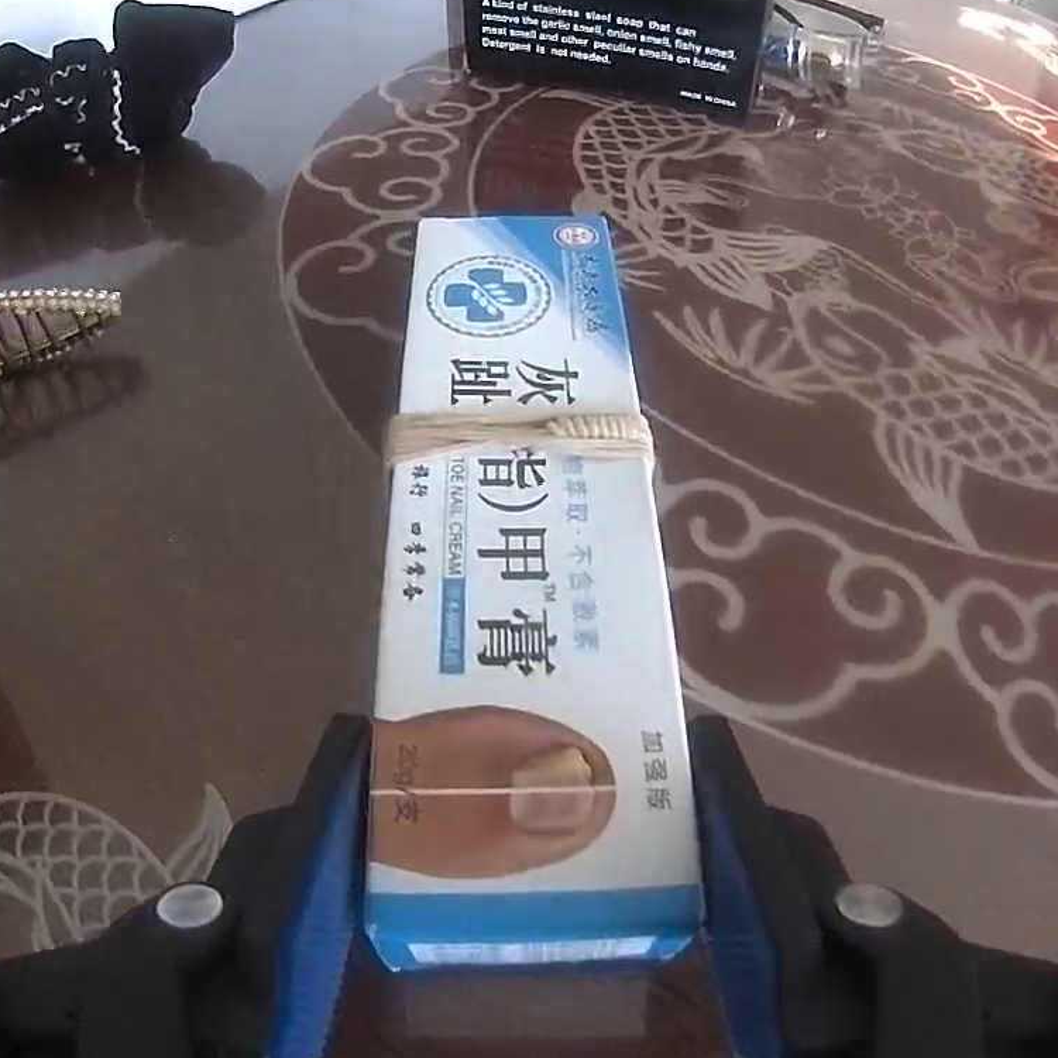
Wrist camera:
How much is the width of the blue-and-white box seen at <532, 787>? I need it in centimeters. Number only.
3.9
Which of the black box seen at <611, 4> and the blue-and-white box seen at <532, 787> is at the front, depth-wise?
blue-and-white box
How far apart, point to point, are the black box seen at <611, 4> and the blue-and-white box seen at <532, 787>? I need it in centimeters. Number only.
25.0
